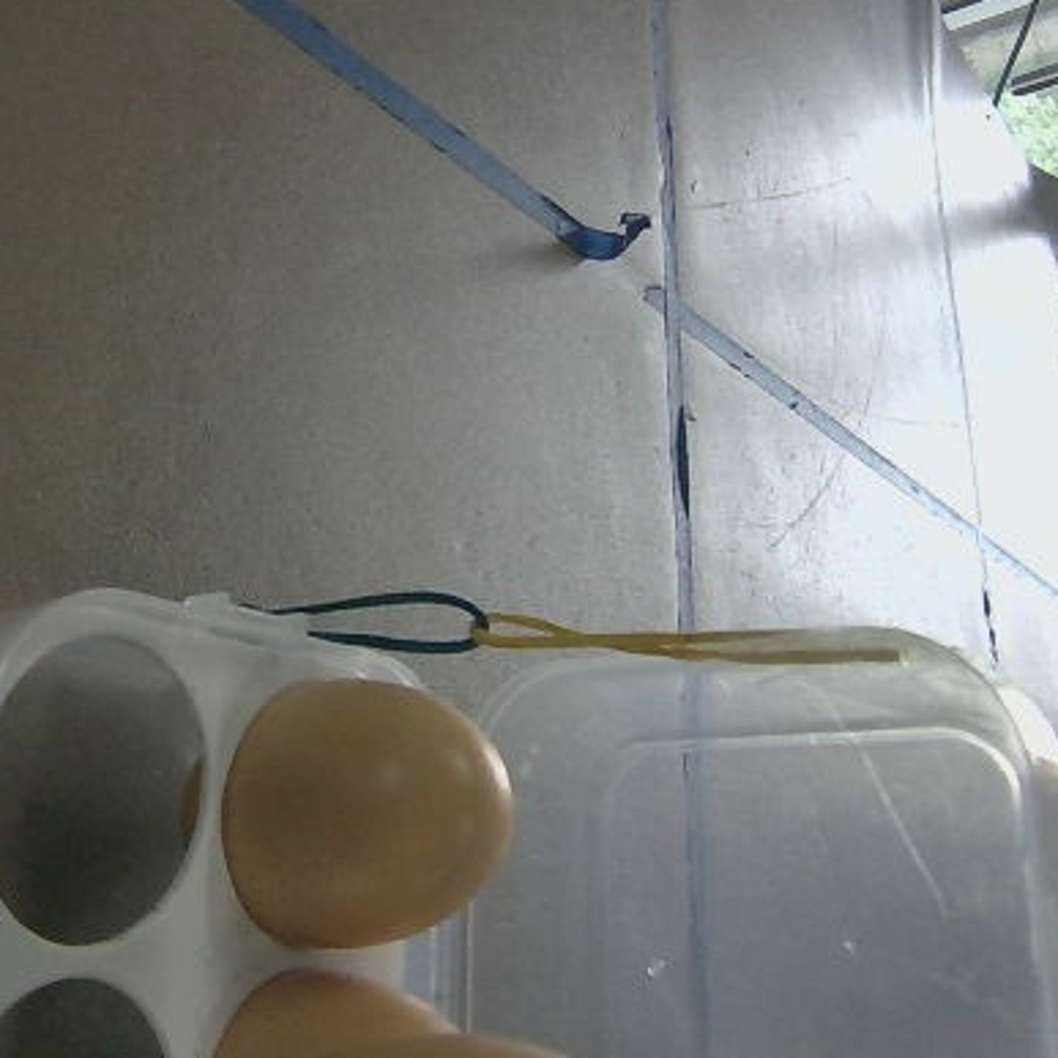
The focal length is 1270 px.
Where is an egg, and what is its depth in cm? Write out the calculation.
Position in the image: (364, 796)
Edges: (222, 814), (512, 814)
Apparent span = 512 - 222 = 290 px
Actual span ≈ 4.6 cm
Distance = focal length × actual span / apparent span = 1270 × 4.6 / 290 = 20.1 cm
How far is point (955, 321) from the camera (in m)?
0.801
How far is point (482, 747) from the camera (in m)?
0.208
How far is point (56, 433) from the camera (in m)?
0.226
